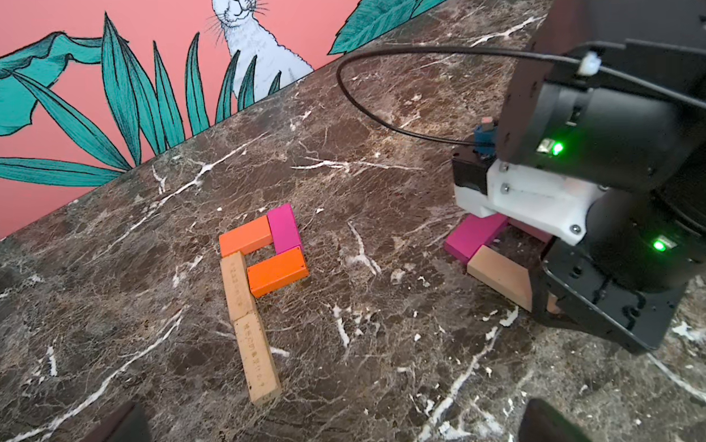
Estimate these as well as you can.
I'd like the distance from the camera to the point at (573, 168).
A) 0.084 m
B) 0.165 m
B
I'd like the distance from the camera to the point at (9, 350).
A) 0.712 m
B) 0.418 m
B
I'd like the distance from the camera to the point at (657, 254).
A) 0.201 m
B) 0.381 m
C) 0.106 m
A
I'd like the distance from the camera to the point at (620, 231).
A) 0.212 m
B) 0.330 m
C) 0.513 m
A
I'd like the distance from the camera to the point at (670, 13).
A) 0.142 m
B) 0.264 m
A
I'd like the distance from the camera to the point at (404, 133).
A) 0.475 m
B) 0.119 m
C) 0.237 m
A
